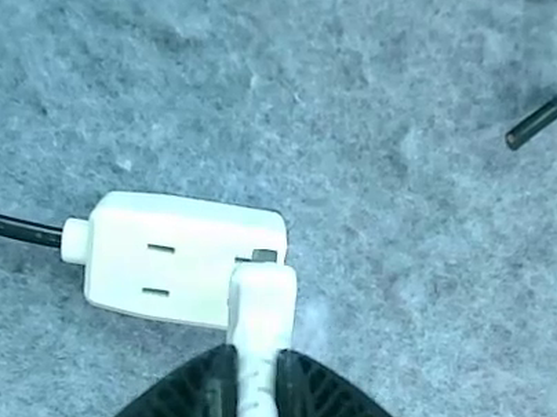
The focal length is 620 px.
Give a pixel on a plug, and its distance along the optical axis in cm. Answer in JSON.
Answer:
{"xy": [258, 317], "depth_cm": 13.4}

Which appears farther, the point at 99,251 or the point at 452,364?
the point at 452,364

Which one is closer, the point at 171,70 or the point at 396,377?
the point at 171,70

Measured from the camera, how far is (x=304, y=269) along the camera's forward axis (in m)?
0.179

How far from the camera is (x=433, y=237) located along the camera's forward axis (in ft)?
0.571

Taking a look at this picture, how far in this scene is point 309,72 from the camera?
162mm

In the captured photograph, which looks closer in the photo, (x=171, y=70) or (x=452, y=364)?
(x=171, y=70)

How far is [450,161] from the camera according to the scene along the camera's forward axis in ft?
0.548

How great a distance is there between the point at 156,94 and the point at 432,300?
97 millimetres

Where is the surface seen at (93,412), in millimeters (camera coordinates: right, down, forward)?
(-60, 66, 200)

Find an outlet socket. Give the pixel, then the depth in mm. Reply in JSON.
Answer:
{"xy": [168, 253], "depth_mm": 161}

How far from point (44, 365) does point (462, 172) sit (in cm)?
13.9

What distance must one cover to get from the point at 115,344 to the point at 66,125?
0.068m

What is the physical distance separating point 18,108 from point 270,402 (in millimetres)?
104

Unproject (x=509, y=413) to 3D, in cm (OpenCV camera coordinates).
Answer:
(7.3, 6.5, 19.1)

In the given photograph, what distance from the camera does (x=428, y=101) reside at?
163 mm

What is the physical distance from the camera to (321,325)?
185mm

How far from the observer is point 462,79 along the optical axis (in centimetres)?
16.0

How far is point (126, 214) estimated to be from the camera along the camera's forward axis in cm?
16.0
